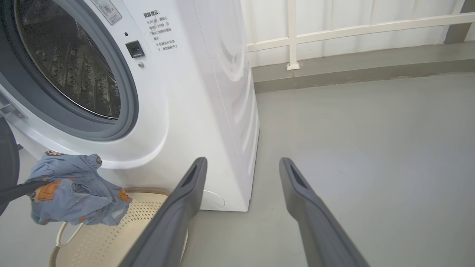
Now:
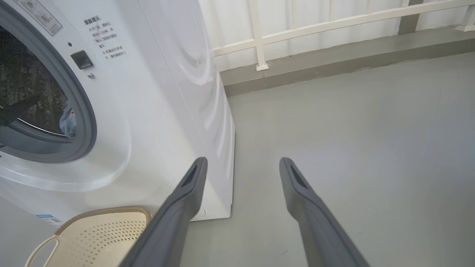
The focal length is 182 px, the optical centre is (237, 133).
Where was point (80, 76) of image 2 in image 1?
[131, 64]
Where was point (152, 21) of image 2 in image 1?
[201, 17]
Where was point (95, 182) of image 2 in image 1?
[129, 162]
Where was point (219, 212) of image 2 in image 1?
[238, 205]
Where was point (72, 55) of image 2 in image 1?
[126, 44]
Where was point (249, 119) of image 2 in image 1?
[274, 118]
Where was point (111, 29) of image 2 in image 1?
[167, 23]
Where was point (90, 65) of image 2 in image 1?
[142, 55]
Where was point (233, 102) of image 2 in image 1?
[260, 99]
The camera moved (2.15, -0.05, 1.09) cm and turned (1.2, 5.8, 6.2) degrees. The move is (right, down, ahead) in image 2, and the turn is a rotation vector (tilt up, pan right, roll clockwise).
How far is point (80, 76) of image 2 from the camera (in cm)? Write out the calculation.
In image 1: (131, 64)
Lens distortion: too large to triangulate
Depth ~ 25.3 cm
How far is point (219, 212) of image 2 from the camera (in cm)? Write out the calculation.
In image 1: (238, 205)
Lens distortion: small
With the camera's turn undone = (238, 205) rotated by (-1.2, -5.8, -6.2) degrees = (228, 210)
Disparity in x = 228 - 219 = 9 px, too small to triangulate
Depth ~ 45.3 cm
